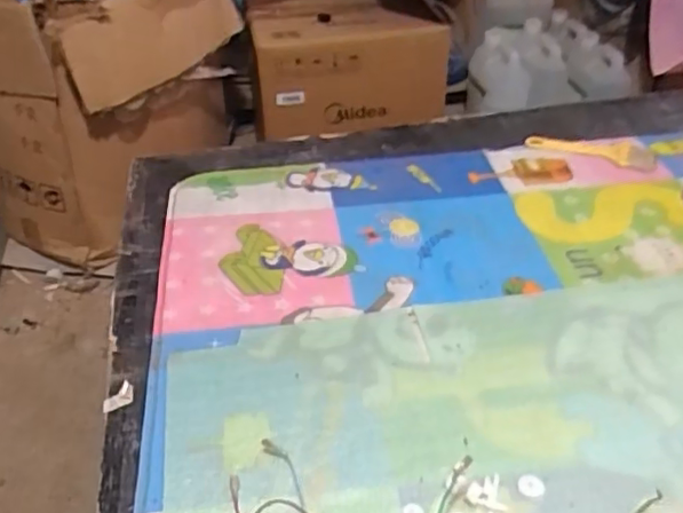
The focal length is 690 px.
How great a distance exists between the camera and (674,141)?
3.213ft

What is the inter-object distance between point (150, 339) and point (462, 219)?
398 mm

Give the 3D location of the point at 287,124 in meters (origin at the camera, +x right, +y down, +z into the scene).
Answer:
(-0.101, -0.245, 1.279)

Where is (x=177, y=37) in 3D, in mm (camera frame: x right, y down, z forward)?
(-253, -338, 1062)

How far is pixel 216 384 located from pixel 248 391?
1.28 inches

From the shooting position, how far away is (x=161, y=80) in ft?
3.424

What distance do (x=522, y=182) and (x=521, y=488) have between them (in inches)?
18.77

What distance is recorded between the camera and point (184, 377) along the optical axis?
652 mm

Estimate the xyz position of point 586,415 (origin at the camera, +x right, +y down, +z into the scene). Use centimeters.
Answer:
(21.5, 14.0, 60.8)

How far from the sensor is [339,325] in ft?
2.308

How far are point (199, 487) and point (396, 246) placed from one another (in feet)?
1.231

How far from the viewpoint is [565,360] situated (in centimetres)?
65.8

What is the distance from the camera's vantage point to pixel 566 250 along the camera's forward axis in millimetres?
791

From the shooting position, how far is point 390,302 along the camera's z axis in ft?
2.395

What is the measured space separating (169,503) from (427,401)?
0.781 feet

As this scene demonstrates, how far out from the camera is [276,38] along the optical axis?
1218mm

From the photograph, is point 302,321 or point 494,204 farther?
point 494,204

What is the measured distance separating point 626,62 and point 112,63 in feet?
3.350

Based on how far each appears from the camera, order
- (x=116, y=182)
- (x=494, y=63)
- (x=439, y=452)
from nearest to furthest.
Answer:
(x=439, y=452), (x=116, y=182), (x=494, y=63)

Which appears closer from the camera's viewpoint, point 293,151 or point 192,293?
point 192,293

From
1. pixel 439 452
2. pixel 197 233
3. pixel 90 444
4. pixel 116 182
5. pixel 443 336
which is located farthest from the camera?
pixel 116 182

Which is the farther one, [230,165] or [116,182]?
[116,182]

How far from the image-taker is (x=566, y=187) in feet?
2.967
